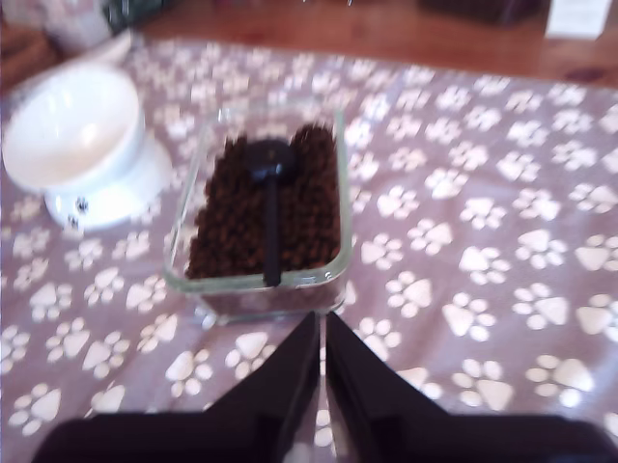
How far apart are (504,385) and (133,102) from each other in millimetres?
352

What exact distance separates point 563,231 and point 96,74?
410 mm

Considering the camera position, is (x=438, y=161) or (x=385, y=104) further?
(x=385, y=104)

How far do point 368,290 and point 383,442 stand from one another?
24.3cm

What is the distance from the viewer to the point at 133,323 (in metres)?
0.319

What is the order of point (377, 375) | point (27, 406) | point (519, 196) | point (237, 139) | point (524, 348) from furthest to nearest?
point (237, 139)
point (519, 196)
point (27, 406)
point (524, 348)
point (377, 375)

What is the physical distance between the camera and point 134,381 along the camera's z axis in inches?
11.17

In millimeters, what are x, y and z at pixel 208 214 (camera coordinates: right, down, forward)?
(-78, -14, 315)

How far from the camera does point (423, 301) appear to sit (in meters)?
0.294

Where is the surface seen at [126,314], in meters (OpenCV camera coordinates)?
(-0.139, 0.060, 0.324)

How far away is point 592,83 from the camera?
422mm

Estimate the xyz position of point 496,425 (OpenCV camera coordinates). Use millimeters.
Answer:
(23, 24, 56)

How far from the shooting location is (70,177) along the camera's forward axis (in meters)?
0.354

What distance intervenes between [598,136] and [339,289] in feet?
0.874

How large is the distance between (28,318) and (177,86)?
12.72 inches

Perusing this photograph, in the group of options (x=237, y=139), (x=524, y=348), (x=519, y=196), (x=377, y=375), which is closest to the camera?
(x=377, y=375)

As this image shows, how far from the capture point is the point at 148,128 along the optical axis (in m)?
0.488

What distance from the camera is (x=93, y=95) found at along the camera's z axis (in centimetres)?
40.0

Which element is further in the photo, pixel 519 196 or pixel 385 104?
pixel 385 104

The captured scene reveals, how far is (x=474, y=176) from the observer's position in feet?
1.190

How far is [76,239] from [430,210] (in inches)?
11.97

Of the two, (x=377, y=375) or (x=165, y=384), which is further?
(x=165, y=384)

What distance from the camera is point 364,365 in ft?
0.315
